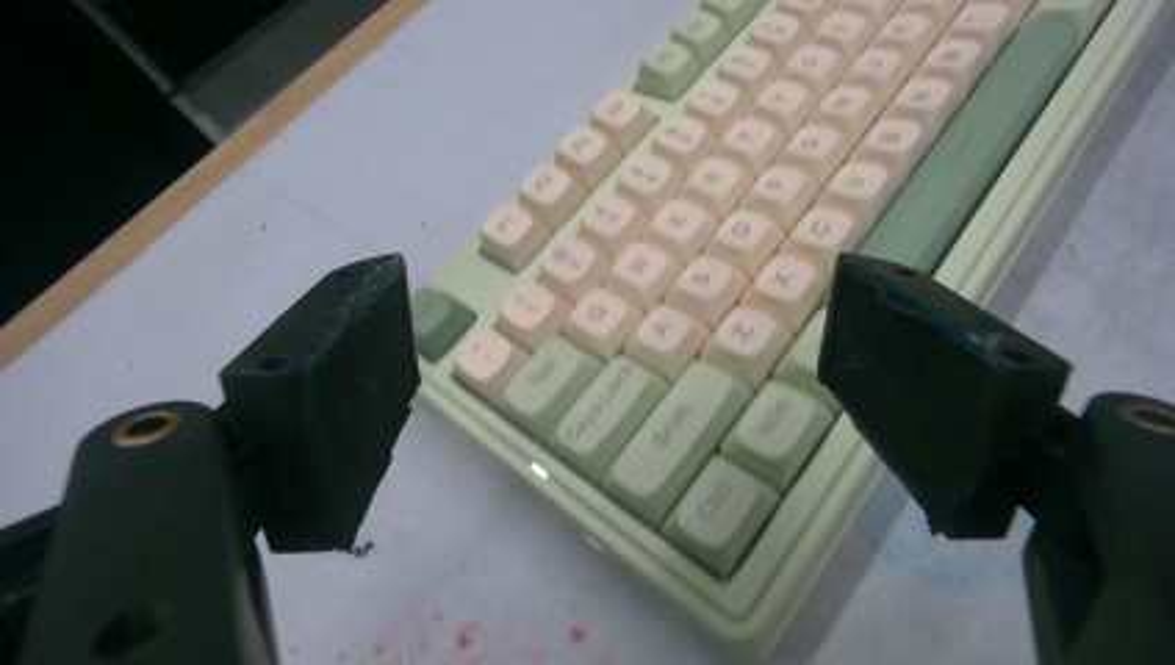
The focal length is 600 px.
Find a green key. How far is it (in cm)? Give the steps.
Position in the image: (544, 389)
Edges: (518, 422), (578, 346)
Span in the image = sqrt((578 - 518)^2 + (422 - 346)^2) = 97 px
Real span ≈ 2.6 cm
Distance from the camera = focal length * real span / span in the image = 600 * 2.6 / 97 = 16.1 cm
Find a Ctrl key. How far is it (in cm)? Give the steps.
Position in the image: (719, 516)
Edges: (694, 554), (748, 474)
Span in the image = sqrt((748 - 694)^2 + (554 - 474)^2) = 97 px
Real span ≈ 2.1 cm
Distance from the camera = focal length * real span / span in the image = 600 * 2.1 / 97 = 13.0 cm
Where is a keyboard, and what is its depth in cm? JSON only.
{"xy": [821, 128], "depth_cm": 18.0}
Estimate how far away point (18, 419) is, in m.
0.286
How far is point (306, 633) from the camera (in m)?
0.177
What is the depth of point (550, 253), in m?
0.181
